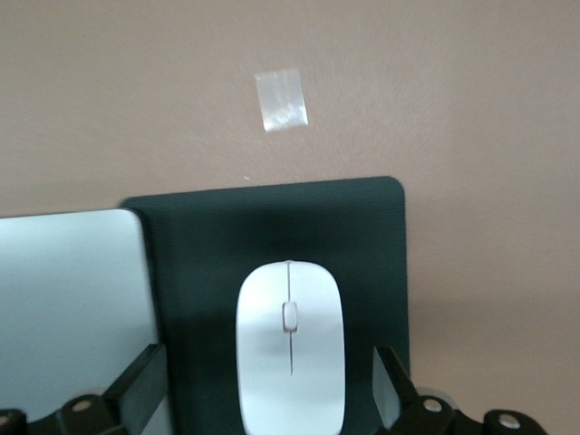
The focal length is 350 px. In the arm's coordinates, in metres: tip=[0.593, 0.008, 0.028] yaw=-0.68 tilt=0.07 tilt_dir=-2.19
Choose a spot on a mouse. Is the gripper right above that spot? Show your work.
Mouse: at (288, 312)
Spot straight below the gripper: (273, 327)
Offset right in the image ≈ 0.008 m
Offset up in the image ≈ 0.008 m
Image right, in the arm's axes = (cos(yaw), sin(yaw)) = (cos(-0.68), sin(-0.68)) = (0.778, -0.629)
Image up, in the arm's axes = (-sin(yaw), cos(yaw)) = (0.629, 0.778)
Move = offset right · image right + offset up · image up = 0.008 · (0.778, -0.629) + 0.008 · (0.629, 0.778) = (0.011, 0.001) m
Target = tip + move = (0.593, 0.008) + (0.011, 0.001) = (0.604, 0.009) m
Length of the move = √(0.011² + 0.001²) = 0.011 m
Lined up (within 0.02 m)? 0.011 < 0.02, so yes
